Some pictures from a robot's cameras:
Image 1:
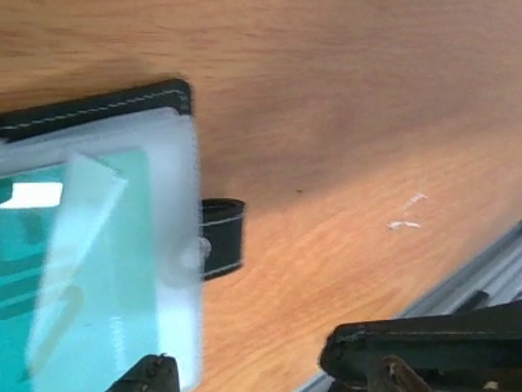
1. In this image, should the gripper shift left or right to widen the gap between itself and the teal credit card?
right
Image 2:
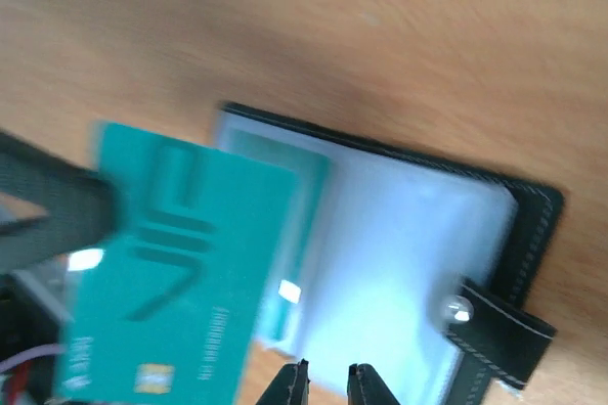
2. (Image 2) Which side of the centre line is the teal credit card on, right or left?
left
